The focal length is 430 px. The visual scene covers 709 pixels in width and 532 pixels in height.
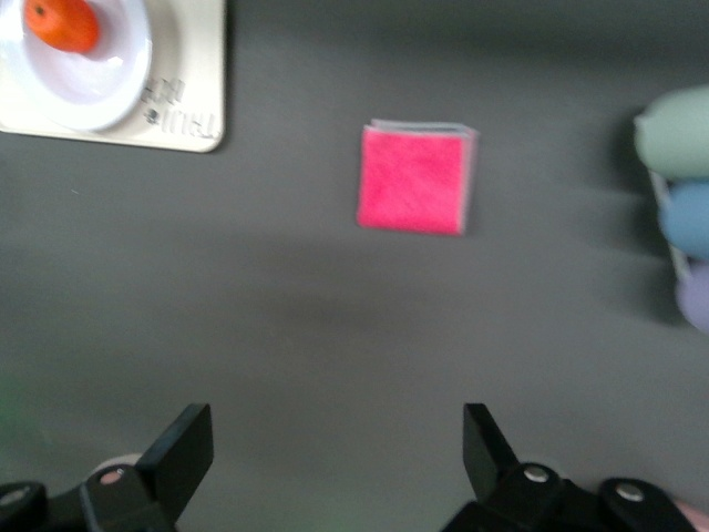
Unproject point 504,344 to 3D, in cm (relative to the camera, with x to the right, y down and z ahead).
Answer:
(17.8, 9.3, 51.8)

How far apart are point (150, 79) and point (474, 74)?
1.324ft

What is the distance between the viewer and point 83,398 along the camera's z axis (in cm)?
70.4

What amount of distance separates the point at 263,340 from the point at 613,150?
0.483 metres

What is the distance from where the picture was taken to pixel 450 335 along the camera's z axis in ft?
1.746

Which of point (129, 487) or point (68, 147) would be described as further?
point (68, 147)

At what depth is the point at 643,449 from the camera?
507mm

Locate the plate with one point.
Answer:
(101, 93)

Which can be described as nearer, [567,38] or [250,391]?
[567,38]

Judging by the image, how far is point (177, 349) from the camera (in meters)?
0.635

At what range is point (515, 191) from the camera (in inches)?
18.70

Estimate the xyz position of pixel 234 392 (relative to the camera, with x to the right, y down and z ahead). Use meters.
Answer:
(-0.182, 0.185, 0.630)

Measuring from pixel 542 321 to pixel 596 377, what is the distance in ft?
0.302

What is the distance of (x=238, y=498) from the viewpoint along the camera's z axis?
67.7cm

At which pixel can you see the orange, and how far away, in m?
(61, 22), 0.500 m

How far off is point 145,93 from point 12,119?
228 mm

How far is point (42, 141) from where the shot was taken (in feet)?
2.003

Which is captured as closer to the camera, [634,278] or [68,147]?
[634,278]

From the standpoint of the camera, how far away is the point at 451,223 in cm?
48.2
